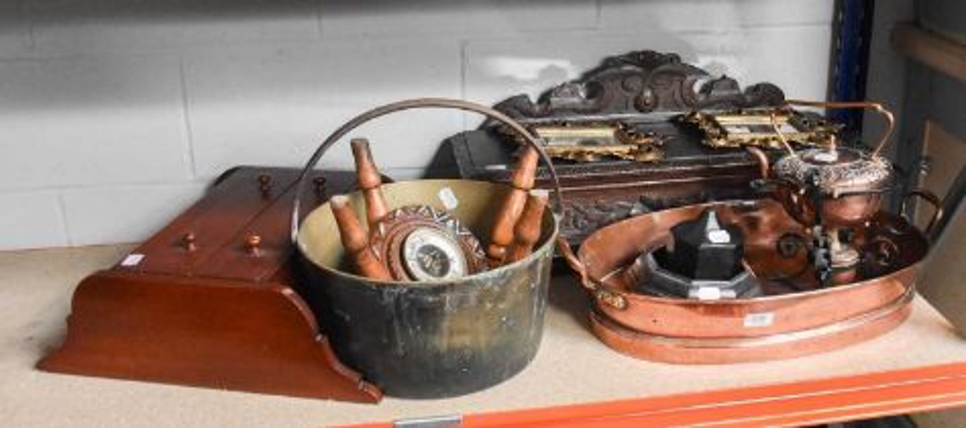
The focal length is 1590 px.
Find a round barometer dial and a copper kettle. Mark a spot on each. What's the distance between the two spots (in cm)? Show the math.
Round barometer dial: at (426, 245), depth ≈ 198.2 cm
Copper kettle: at (830, 176), depth ≈ 201.6 cm
Offset in the image plane ≈ 51.8 cm
Depth offset = 201.6 - 198.2 = 3.4 cm
Distance = √(offset in the image plane² + depth offset²) = √(51.8² + 3.4²) = 51.9 cm
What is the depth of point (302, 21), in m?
2.36
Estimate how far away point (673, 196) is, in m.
2.22
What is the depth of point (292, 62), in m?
2.38
